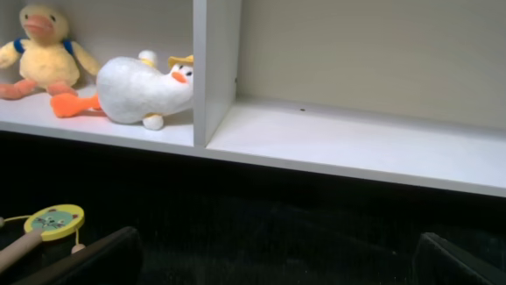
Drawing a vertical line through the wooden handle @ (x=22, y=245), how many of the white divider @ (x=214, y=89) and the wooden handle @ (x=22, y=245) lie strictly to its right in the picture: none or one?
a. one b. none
a. one

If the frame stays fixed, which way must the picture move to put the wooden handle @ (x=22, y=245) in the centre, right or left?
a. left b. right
b. right

